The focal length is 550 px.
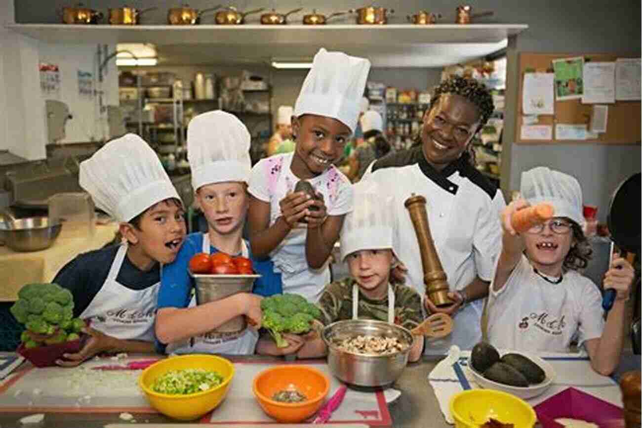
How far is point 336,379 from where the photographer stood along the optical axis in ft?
4.36

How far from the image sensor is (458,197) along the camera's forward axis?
1.80 metres

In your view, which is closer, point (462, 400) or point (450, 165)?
point (462, 400)

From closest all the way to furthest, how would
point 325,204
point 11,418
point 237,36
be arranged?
point 11,418 < point 325,204 < point 237,36

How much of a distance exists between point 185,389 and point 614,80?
3.47 m

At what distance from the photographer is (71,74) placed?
444cm

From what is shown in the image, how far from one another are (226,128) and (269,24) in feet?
7.08

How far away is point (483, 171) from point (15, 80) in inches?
177

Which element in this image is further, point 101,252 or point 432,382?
point 101,252

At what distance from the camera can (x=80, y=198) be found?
3.22 meters

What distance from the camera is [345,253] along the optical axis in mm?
1585

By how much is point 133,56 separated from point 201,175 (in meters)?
4.95

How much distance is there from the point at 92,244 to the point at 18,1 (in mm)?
1743

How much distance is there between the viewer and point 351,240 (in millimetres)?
1563

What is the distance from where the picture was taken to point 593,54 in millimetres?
3553

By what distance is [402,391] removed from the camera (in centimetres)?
129

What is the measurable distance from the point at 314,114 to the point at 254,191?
0.28 meters

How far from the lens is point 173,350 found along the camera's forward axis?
4.94ft

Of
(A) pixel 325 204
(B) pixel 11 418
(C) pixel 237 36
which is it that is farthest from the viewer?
(C) pixel 237 36

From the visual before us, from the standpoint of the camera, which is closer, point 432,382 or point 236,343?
point 432,382

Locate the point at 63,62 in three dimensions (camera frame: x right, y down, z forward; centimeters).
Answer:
(-202, -119, 431)

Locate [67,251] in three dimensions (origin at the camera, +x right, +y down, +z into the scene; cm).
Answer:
(-134, 20, 291)

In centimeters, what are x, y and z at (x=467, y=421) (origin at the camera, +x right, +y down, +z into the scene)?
(29, 41, 108)
